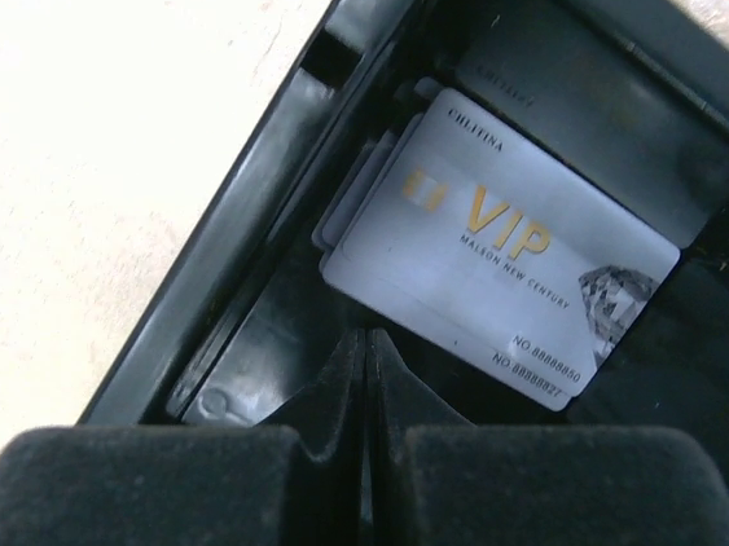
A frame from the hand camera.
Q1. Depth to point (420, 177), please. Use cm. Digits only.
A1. 14.2

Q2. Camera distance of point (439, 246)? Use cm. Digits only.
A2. 14.6

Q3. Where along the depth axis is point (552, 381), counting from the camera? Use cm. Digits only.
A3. 15.4

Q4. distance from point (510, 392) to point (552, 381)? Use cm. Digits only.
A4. 1.3

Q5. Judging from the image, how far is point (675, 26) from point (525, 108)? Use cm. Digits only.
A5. 6.8

